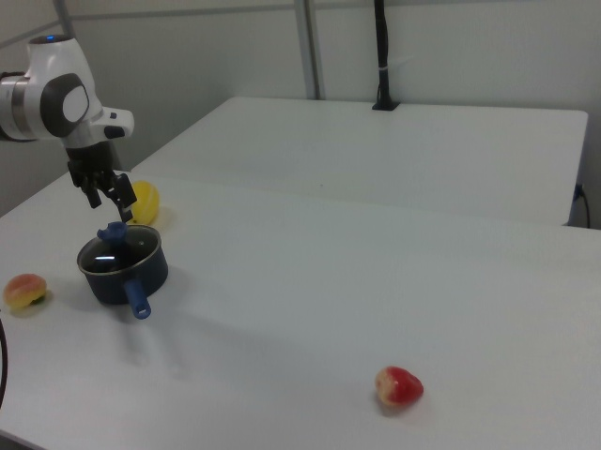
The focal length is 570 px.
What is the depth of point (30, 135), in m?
0.860
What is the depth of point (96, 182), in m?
1.041
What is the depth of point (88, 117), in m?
0.961
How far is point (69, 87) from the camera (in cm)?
86.8
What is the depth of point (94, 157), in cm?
100.1
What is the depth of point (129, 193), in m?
1.050
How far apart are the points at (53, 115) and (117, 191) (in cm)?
21.5
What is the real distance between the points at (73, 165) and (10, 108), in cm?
19.2
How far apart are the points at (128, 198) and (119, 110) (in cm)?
16.0
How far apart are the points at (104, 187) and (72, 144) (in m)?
0.105
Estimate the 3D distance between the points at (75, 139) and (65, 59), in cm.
13.8
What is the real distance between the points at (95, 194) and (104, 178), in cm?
10.8
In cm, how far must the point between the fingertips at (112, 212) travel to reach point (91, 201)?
4.8
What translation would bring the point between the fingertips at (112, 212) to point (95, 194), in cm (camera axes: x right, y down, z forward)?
-3.6, -3.5, 0.8
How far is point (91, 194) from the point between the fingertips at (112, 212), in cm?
5.4
